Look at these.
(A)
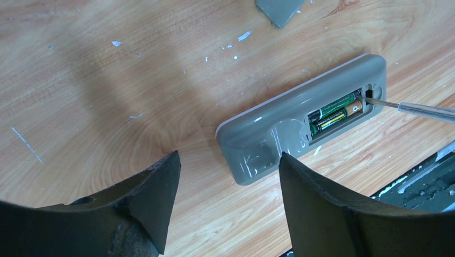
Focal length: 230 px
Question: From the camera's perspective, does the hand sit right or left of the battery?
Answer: Left

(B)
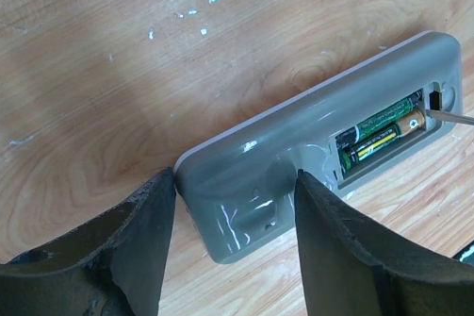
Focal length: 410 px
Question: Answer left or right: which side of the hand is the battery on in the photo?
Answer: Right

